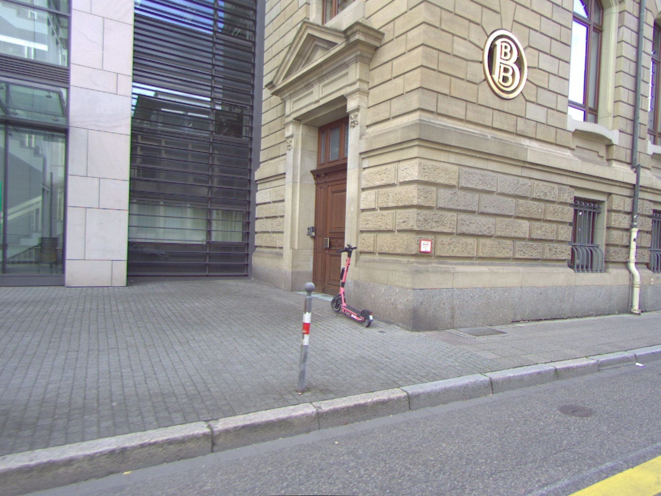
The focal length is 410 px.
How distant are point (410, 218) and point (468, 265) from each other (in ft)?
5.03

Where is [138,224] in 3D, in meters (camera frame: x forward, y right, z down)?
(10.13, -4.87, -0.58)

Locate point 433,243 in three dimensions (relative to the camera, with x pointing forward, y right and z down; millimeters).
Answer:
(7003, 1758, -69)

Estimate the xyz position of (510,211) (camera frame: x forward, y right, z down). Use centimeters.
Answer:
(800, 346, -68)

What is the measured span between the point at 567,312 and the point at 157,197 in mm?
10156

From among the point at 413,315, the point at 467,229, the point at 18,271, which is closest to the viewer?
the point at 413,315

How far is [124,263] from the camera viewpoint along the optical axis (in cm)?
1011

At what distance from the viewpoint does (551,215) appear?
28.4ft

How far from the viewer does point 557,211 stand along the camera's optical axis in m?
8.80

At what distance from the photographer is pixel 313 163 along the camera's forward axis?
1016 cm

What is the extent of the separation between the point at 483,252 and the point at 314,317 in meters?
3.36

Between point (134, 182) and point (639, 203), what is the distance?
12.8 m

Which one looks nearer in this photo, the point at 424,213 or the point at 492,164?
the point at 424,213

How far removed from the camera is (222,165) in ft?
37.3

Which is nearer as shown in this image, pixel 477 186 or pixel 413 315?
pixel 413 315

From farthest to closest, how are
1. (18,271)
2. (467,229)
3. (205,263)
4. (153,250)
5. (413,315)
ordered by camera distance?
(205,263) → (153,250) → (18,271) → (467,229) → (413,315)

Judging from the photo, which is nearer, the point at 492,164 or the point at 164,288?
the point at 492,164

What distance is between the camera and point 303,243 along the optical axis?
10.1 meters

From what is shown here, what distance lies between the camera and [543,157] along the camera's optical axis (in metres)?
8.36

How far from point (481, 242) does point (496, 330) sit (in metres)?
1.56

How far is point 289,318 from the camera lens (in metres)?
6.83

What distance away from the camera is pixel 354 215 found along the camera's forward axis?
309 inches

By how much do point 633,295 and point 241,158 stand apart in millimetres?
10683
